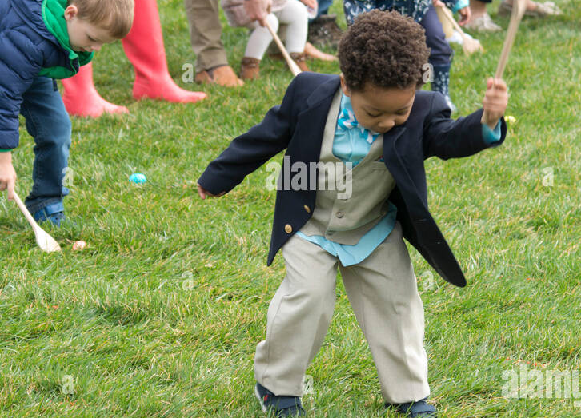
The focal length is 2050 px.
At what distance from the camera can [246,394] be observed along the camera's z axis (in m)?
6.71

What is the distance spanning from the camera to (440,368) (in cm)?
704

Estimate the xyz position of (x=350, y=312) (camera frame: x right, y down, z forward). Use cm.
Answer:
(23, 39, 783)

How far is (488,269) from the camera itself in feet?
27.3

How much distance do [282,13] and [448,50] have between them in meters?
2.36

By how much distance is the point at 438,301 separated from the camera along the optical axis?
792cm

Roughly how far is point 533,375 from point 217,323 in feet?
4.24

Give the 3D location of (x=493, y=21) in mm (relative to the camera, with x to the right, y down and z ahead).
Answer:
(1567, -1447, 15819)

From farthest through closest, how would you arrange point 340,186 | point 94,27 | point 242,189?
point 242,189, point 94,27, point 340,186

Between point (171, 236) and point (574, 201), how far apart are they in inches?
76.9

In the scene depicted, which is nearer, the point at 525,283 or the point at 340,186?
the point at 340,186

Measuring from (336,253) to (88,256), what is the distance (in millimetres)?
2779

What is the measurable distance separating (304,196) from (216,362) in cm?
123

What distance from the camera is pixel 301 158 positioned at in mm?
5985

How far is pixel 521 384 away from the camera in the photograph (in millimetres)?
6859

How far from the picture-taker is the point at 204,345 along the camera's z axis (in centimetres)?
735

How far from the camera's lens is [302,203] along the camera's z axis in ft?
20.0

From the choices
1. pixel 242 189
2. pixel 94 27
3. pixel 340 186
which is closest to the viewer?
pixel 340 186

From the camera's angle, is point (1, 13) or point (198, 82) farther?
point (198, 82)

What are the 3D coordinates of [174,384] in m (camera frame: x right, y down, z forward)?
(-0.39, 0.59, 6.84)

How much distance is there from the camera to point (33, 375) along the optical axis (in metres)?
6.81

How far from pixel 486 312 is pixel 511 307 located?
7.3 inches

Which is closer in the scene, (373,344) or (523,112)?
(373,344)
